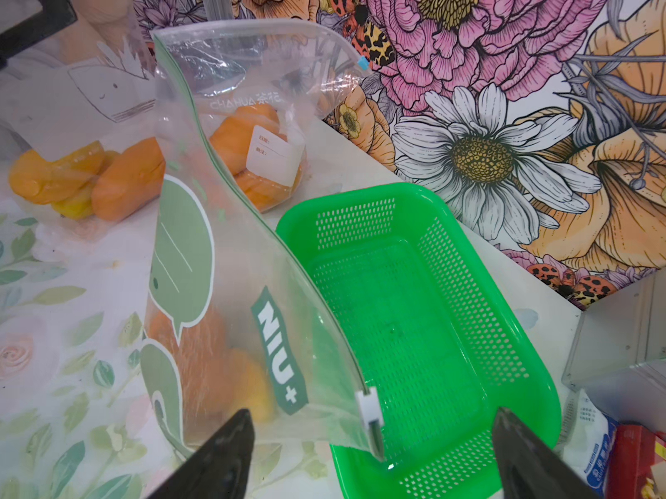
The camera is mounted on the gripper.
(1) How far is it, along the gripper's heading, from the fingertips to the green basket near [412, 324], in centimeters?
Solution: Around 28.3 centimeters forward.
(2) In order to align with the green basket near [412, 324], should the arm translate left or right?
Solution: Easy: right.
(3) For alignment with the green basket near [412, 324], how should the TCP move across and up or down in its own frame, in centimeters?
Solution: Shift 6.0 centimeters right and 18.7 centimeters down.
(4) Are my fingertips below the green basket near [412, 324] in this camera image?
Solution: Yes.
